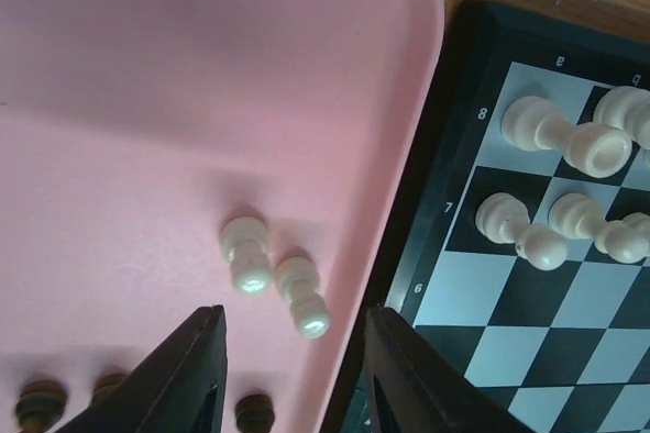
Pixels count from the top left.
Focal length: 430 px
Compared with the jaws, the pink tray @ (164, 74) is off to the left.
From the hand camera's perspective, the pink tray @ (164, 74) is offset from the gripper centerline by 5 cm up.
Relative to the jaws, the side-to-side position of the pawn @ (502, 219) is 7 cm to the right.
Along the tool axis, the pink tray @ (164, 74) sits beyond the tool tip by 5 cm.
